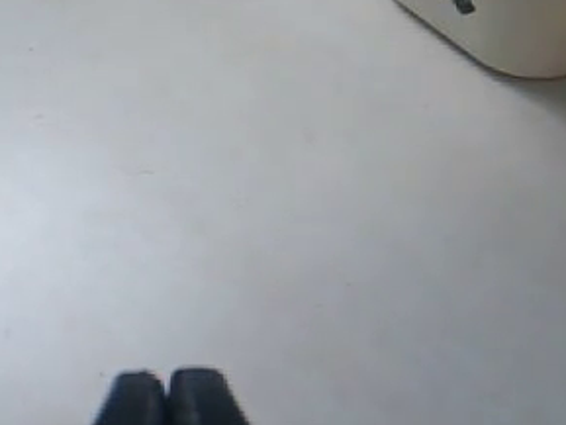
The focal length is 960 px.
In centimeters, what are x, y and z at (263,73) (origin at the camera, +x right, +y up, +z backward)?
(-1.2, 8.6, -59.5)

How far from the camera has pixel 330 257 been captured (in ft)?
1.652

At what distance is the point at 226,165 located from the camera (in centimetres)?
54.4

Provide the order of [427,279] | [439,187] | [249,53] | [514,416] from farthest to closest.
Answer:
[249,53], [439,187], [427,279], [514,416]

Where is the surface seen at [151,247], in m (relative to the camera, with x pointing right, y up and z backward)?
(-0.069, -0.019, -0.506)

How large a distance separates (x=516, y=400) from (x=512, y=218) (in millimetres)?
108

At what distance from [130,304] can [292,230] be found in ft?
0.313

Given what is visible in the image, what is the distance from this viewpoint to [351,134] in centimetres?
56.0

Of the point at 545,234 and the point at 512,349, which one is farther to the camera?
the point at 545,234

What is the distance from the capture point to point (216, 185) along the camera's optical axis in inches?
21.10

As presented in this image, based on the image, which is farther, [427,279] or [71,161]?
[71,161]

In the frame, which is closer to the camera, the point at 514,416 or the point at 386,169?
the point at 514,416

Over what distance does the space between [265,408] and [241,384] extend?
0.053ft

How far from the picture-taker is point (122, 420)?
0.100 meters

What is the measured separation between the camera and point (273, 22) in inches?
24.67

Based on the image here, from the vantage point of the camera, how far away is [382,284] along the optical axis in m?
0.493

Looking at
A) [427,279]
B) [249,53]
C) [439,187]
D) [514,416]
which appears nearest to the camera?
[514,416]

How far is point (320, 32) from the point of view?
0.619 metres

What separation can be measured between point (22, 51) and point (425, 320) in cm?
31.2

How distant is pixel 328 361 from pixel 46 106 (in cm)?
24.1

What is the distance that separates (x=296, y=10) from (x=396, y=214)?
181mm

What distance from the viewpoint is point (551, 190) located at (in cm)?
53.4

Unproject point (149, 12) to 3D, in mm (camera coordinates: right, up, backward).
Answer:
(-88, 133, -634)
